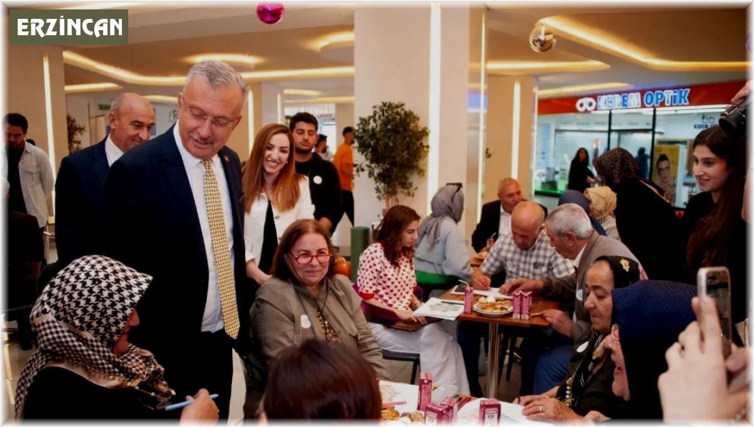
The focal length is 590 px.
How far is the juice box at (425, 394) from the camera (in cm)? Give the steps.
Opposite edges: (426, 372), (424, 411)
True size ~ 13.4 cm
Apparent size = sqrt((426 - 424)**2 + (411 - 372)**2) = 39 px
Distance = focal length * true size / apparent size = 590 * 13.4 / 39 = 202.7 cm
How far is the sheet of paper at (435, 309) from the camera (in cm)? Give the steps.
Opposite edges: (419, 307), (463, 312)
True size ~ 25.9 cm
Apparent size = sqrt((463 - 419)**2 + (312 - 307)**2) = 44 px
Distance = focal length * true size / apparent size = 590 * 25.9 / 44 = 347.3 cm
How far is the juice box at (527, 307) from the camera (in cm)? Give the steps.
Opposite edges: (527, 292), (525, 320)
True size ~ 15.7 cm
Apparent size = sqrt((527 - 525)**2 + (320 - 292)**2) = 28 px
Distance = focal length * true size / apparent size = 590 * 15.7 / 28 = 330.8 cm
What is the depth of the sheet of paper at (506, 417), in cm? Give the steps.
Opposite edges: (457, 421), (552, 424)
True size ~ 32.6 cm
Apparent size = sqrt((552 - 457)**2 + (424 - 421)**2) = 95 px
Distance = focal length * true size / apparent size = 590 * 32.6 / 95 = 202.5 cm
